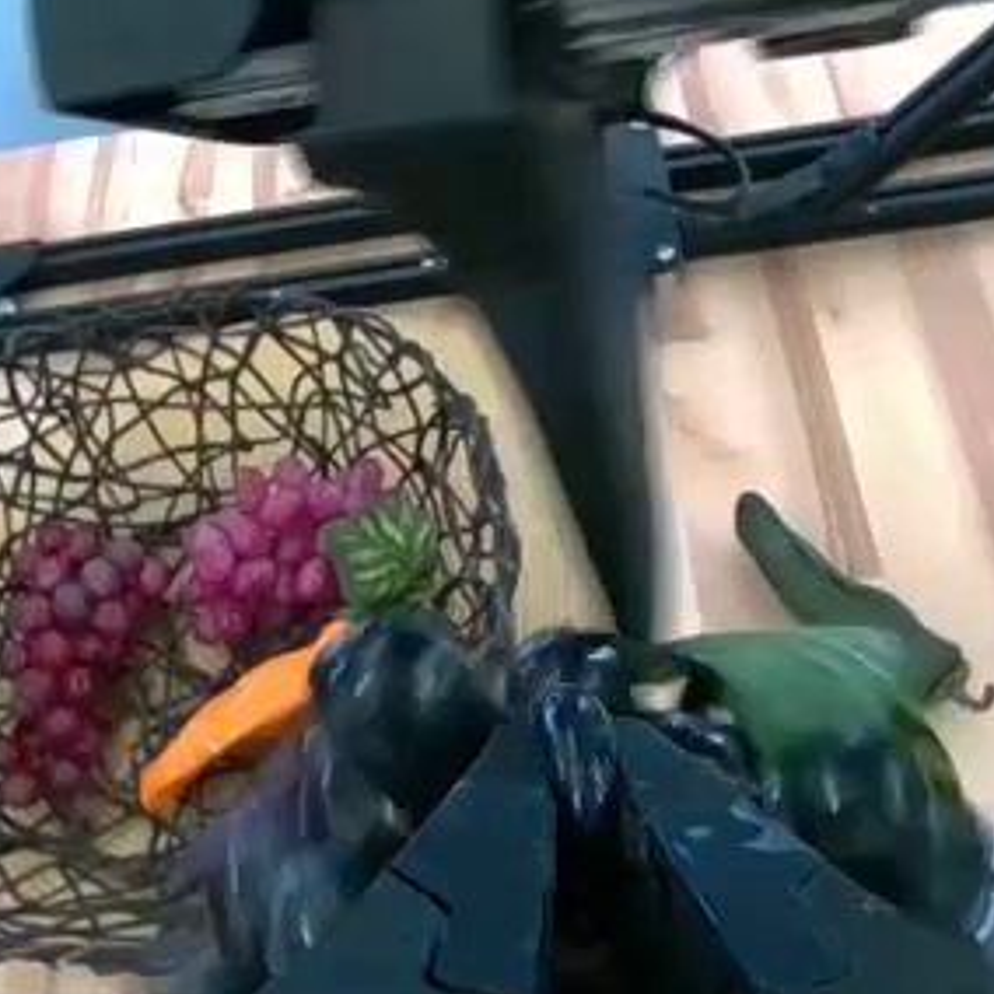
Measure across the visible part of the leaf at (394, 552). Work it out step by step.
True span ~ 4.8 cm
Endpoints: (339, 575), (436, 536)
Apparent span = sqrt((436 - 339)**2 + (575 - 536)**2) = 105 px
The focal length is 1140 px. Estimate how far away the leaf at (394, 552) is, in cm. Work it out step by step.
Depth = focal length * true span / apparent span = 1140 * 4.8 / 105 = 52.1 cm
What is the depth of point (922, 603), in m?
0.523
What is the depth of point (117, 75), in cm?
12.9
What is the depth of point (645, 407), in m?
0.149
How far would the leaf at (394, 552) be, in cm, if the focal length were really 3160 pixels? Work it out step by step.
Depth = focal length * true span / apparent span = 3160 * 4.8 / 105 = 144.5 cm
